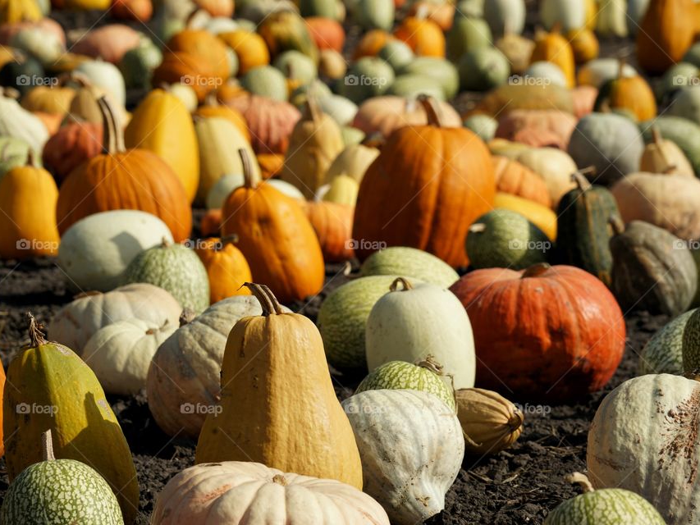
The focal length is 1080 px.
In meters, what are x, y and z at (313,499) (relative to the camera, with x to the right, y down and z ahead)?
(-0.11, 0.71, 3.22)

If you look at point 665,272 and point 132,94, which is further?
point 132,94

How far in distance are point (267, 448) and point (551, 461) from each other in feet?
5.06

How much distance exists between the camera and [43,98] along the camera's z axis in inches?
416

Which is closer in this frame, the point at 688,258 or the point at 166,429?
the point at 166,429

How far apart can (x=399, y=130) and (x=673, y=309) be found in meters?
2.18

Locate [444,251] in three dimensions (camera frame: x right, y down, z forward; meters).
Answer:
(0.64, -0.07, 7.27)

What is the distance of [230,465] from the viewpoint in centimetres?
341

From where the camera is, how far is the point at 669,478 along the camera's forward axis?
375cm

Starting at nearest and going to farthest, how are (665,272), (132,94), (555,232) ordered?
1. (665,272)
2. (555,232)
3. (132,94)

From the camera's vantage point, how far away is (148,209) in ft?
24.4

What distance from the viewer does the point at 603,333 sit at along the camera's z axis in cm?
542

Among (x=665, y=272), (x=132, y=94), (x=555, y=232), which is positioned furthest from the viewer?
(x=132, y=94)

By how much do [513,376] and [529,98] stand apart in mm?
6383

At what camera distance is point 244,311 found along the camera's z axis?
15.8 feet

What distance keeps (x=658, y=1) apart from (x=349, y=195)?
763cm

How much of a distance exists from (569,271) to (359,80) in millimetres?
7055

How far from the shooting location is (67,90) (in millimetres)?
10788

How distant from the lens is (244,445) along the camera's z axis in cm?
364

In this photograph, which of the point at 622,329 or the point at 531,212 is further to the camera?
the point at 531,212

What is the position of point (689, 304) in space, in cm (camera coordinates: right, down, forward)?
(212, 26, 670)

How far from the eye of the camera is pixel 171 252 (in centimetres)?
617

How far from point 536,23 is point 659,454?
13.2 meters
